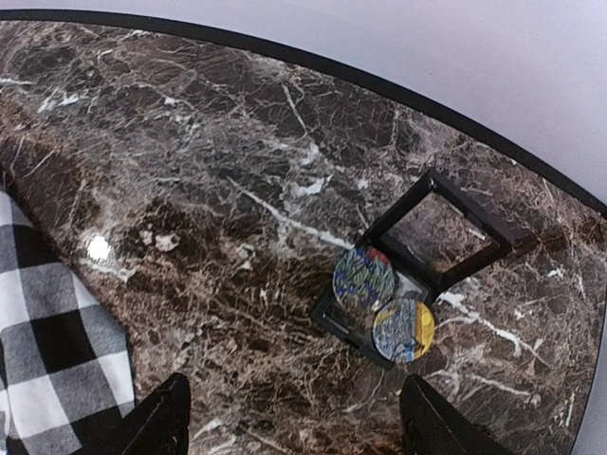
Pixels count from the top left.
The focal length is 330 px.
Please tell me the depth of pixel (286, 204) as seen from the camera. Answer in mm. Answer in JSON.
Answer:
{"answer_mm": 222}
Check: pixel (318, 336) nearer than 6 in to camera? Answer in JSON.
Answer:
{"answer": false}
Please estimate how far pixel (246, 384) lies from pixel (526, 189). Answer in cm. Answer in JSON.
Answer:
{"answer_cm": 29.6}
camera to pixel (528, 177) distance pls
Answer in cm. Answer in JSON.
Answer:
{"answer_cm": 25.8}
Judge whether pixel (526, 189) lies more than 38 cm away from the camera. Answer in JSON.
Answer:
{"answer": false}
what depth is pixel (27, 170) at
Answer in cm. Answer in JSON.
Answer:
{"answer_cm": 20.0}
